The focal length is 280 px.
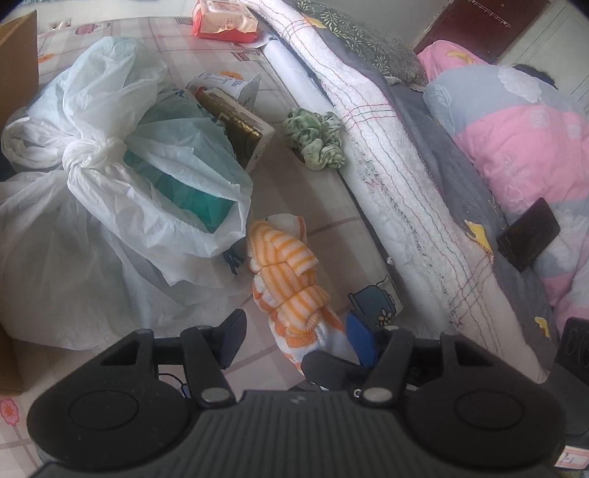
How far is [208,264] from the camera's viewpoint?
0.476 ft

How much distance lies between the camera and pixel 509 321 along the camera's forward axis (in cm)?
26.5

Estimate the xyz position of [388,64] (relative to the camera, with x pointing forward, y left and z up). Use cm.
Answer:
(46.2, -19.2, 39.6)

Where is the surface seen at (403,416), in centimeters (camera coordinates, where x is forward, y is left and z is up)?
(5.3, -2.5, -3.9)

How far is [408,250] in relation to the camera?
0.267 meters

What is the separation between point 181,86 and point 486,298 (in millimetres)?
445

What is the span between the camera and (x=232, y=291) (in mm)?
182

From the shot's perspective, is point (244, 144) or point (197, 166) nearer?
point (197, 166)

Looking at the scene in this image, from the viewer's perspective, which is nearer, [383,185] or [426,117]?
[383,185]

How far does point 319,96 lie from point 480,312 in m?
0.344

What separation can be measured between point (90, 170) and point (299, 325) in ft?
0.437

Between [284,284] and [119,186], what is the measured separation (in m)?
0.102

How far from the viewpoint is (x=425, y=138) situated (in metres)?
0.413

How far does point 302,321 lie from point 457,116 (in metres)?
0.530

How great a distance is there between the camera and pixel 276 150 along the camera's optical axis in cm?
27.7

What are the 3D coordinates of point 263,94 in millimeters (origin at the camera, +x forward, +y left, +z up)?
(322, 46, 209)

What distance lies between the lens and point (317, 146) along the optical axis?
0.265m

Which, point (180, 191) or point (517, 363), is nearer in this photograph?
point (180, 191)

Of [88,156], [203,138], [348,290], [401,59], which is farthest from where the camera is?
[401,59]

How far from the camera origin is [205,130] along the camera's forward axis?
137mm

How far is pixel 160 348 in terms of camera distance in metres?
0.081

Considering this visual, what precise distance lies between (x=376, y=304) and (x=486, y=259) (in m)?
0.185

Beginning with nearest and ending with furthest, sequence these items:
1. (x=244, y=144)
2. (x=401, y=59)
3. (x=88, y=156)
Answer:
(x=88, y=156), (x=244, y=144), (x=401, y=59)
